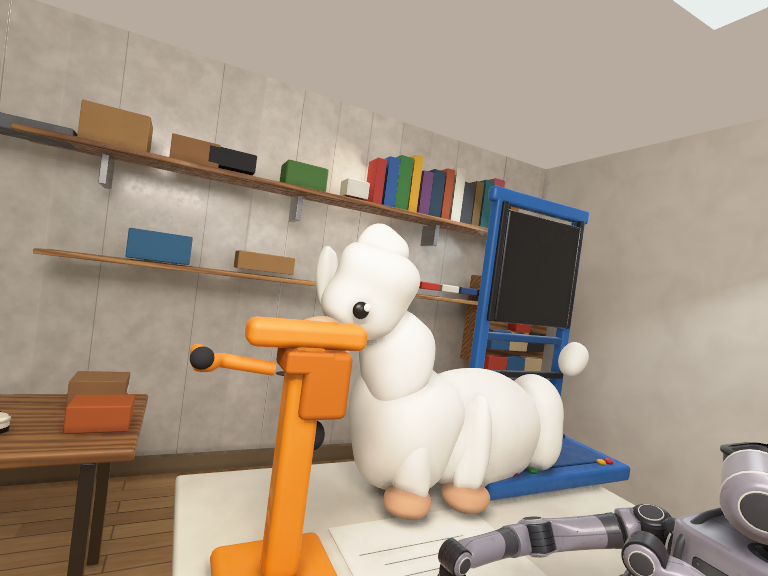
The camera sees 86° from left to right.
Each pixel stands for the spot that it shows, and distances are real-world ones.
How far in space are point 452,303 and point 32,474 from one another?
3.40 meters

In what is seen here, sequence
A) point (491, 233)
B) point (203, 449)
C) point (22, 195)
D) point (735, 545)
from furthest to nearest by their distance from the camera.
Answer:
point (203, 449)
point (22, 195)
point (491, 233)
point (735, 545)

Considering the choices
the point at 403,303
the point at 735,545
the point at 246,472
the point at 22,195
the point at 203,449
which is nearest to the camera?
the point at 735,545

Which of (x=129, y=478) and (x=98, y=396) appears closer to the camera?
(x=98, y=396)

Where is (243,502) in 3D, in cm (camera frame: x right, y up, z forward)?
(-50.9, -77.7, 150.0)

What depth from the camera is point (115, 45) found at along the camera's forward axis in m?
2.71

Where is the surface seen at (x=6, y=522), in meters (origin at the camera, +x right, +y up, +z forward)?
(-2.068, -1.285, 2.266)

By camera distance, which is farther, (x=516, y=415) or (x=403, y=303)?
(x=516, y=415)

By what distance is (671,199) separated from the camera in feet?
10.67

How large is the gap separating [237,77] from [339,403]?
286.6cm

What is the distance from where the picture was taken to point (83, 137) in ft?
7.63

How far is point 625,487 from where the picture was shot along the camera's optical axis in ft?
10.90

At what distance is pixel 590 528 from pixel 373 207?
2.46 meters

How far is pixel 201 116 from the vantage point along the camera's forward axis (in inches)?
116.64

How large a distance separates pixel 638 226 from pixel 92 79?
417.5 cm

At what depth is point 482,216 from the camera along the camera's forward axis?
367.3 cm

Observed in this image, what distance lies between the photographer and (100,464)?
2027 millimetres

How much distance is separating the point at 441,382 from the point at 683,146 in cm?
301.2

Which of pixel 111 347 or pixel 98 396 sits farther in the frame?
pixel 111 347

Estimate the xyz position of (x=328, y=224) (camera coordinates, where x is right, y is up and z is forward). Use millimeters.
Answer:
(-460, 527, 3432)

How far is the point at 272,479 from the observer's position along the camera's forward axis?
1.09 meters

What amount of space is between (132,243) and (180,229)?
19.95 inches

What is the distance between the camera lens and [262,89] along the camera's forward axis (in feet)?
10.27
